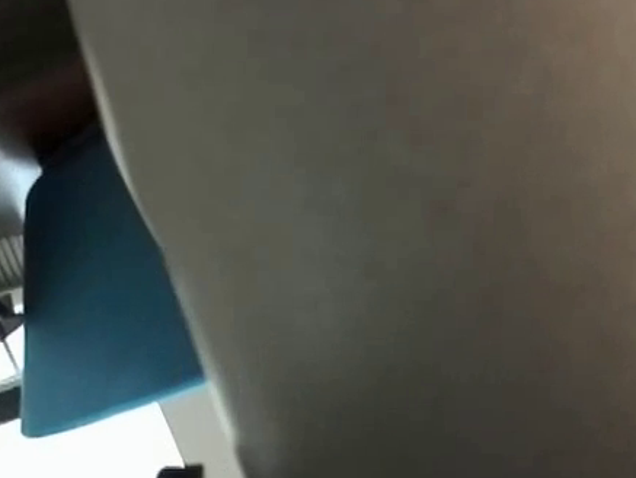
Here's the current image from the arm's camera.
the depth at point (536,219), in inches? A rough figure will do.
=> 3
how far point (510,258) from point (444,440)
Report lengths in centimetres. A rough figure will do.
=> 2
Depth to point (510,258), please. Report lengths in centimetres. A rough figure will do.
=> 9
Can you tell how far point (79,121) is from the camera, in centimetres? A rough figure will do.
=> 27
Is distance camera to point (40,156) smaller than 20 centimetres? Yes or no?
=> no
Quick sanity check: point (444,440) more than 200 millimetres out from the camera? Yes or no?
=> no
